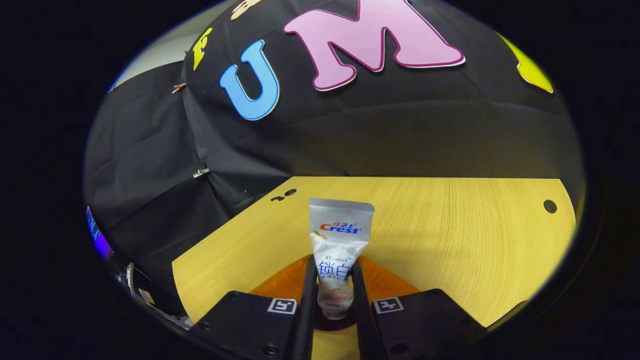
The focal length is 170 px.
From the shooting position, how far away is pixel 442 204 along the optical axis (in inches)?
11.54

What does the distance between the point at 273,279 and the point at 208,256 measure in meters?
0.489

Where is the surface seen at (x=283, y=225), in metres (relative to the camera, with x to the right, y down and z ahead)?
(-0.103, 0.143, 0.450)

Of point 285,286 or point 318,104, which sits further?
point 318,104

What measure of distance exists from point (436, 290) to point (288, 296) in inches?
3.40

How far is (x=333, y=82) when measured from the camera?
347mm

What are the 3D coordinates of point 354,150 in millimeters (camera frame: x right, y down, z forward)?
(103, -99, 484)

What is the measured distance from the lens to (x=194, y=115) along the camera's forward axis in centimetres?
70.3

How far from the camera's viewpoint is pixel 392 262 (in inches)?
8.86

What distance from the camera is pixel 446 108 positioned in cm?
24.6

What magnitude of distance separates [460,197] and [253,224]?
0.600 meters

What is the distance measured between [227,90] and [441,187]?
83.4 centimetres

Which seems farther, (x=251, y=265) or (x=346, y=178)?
(x=346, y=178)

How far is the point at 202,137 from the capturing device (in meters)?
0.750

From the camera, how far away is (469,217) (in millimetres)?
222

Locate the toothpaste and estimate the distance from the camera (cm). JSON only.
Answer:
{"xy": [338, 246], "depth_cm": 12.4}

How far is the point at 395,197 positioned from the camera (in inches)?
15.28

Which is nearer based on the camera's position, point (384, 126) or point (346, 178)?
point (384, 126)
